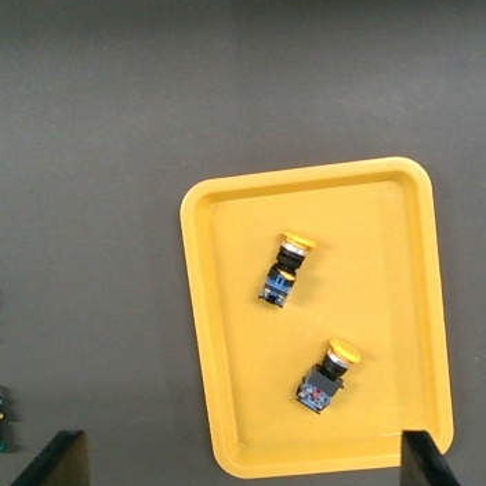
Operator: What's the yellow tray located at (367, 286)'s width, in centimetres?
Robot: 26.5 cm
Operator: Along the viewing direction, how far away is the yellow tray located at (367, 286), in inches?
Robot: 23.4 in
